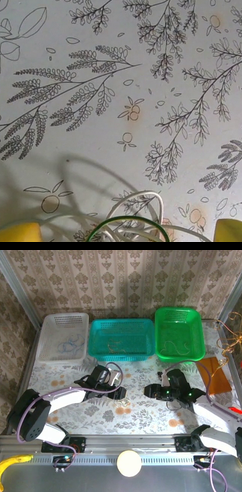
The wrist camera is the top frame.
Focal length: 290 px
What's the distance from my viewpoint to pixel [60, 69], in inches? Close to 5.7 inches.
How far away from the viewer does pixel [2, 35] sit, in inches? 5.3 inches.
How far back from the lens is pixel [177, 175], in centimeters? Somewhere near 16.9 centimeters.
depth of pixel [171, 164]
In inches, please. Estimated at 6.6 inches.
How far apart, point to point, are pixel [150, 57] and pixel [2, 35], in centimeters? About 8.1 centimeters.
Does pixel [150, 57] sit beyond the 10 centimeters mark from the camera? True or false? true
